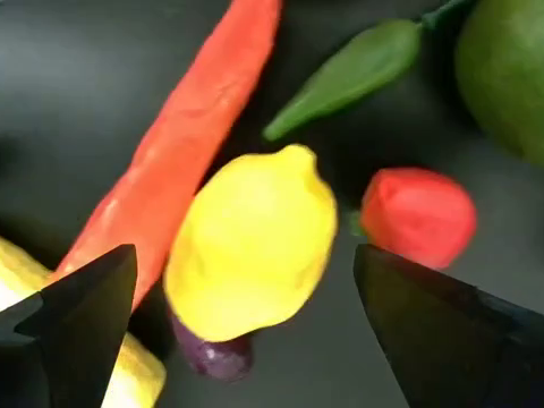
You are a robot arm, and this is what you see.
In the wrist camera image, which vertical direction is the orange carrot @ (177, 146) from the yellow lemon @ (251, 244)? Reply with down or up.
up
In image coordinates, is the lime @ (528, 74) located right or left of the green chili @ (354, 74)?
right
In the camera view, which way is the yellow lemon @ (251, 244) from the green chili @ (354, 74): left or right?
left
In this wrist-camera shot, is the green chili @ (354, 74) to the right or the left of the orange carrot @ (177, 146)?
right
As seen in this image, should the gripper go up or down to move toward the green chili @ (354, 74)?
up
Considering only the vertical axis of the image, is the lime @ (528, 74) down or up from the orange carrot @ (177, 146)?
up
